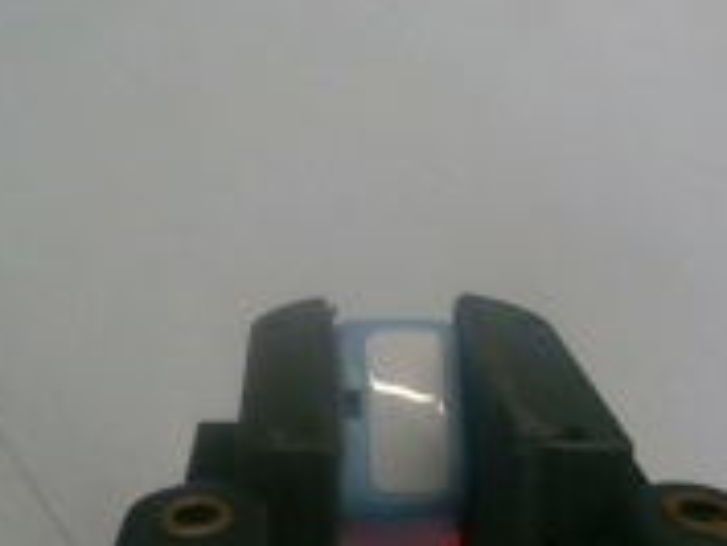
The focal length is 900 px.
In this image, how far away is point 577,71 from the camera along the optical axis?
28.3 centimetres

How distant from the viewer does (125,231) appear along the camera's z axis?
9.54 inches

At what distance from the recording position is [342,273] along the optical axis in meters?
0.23

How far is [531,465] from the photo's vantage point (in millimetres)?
68

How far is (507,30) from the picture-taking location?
0.30 meters

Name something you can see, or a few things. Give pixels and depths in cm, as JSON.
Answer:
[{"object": "blue stamp", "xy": [396, 429], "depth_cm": 8.0}]

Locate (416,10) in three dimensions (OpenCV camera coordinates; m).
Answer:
(0.017, -0.088, 0.308)

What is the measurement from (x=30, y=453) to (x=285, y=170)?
10.6cm

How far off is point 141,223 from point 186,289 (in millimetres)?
29

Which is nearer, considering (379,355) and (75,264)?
(379,355)

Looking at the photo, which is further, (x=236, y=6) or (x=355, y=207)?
(x=236, y=6)

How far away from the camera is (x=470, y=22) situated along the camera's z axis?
0.30m

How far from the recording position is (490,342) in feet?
0.27

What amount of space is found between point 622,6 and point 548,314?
0.450 feet

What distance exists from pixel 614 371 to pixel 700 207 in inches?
2.42

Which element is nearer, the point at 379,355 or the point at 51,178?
the point at 379,355

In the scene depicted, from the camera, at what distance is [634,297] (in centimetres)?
22.2

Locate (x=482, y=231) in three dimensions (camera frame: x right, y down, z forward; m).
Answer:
(0.031, -0.010, 0.238)
